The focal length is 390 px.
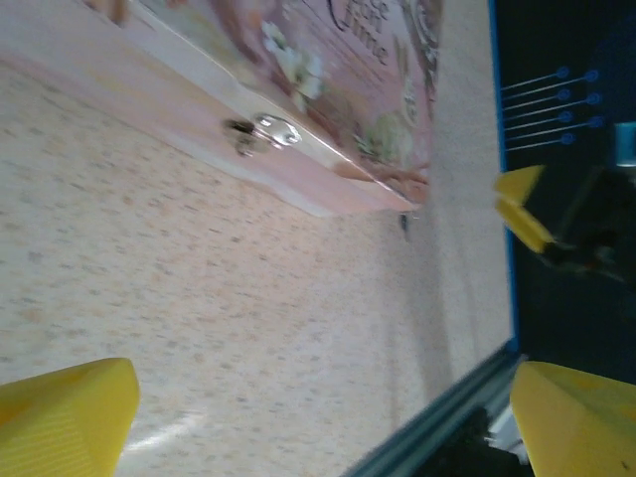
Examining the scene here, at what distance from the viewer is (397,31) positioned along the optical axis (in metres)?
0.231

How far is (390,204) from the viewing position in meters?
0.238

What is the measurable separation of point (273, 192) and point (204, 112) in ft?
0.315

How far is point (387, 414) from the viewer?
0.352 meters

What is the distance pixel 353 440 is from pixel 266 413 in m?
0.103

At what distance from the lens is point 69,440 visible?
0.070 meters

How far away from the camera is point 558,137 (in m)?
0.638

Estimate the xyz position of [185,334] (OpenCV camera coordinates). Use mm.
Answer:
(-73, 53, 211)

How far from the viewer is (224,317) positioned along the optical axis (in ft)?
0.755

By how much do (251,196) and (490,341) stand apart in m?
0.466

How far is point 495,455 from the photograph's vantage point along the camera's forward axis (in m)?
0.415

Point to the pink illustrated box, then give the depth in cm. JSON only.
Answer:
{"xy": [328, 60], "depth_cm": 18.1}

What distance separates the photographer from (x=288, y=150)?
184 mm

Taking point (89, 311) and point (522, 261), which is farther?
point (522, 261)

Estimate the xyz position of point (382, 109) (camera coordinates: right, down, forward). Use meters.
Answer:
(0.035, -0.071, 0.213)

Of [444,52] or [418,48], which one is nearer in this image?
[418,48]

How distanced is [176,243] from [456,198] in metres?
0.389

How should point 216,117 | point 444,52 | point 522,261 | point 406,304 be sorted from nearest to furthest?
point 216,117 → point 406,304 → point 444,52 → point 522,261
